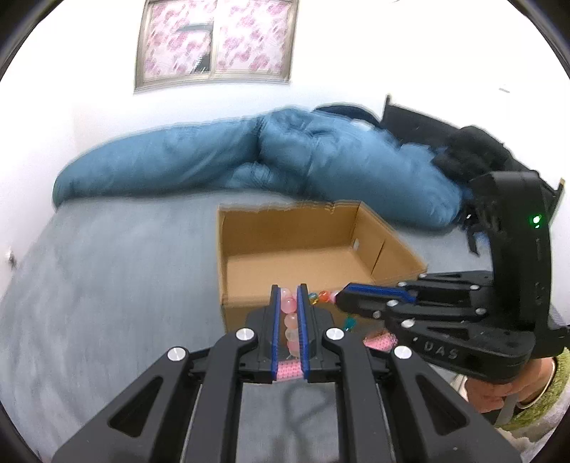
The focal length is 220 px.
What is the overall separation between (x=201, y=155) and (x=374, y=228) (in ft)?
1.752

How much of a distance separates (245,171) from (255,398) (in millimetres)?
654

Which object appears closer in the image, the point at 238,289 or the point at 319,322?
the point at 319,322

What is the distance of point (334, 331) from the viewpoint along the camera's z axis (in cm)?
8.3

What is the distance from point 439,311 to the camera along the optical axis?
103 millimetres

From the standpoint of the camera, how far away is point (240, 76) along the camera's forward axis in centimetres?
147.9

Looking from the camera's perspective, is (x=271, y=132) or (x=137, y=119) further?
(x=137, y=119)

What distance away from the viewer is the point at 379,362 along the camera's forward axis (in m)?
0.068

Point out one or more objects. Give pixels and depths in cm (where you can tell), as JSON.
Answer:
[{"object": "box", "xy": [285, 228], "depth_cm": 42.9}, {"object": "blue duvet", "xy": [249, 156], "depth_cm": 69.9}, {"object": "pink watch strap", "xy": [381, 338]}, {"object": "grey bed cover", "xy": [106, 285], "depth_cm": 31.1}]

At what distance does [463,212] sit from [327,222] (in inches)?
25.70

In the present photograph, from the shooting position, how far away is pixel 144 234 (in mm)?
463

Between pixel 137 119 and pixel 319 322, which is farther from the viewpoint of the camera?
pixel 137 119

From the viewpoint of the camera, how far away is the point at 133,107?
4.044 feet

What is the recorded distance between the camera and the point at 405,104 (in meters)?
1.282

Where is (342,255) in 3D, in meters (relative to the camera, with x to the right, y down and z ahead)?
(0.128, 0.034, 0.479)

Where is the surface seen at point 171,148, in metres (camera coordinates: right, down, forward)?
(-0.352, -0.285, 0.573)

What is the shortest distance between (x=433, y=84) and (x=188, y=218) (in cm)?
184.2

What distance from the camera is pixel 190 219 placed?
54.4 centimetres
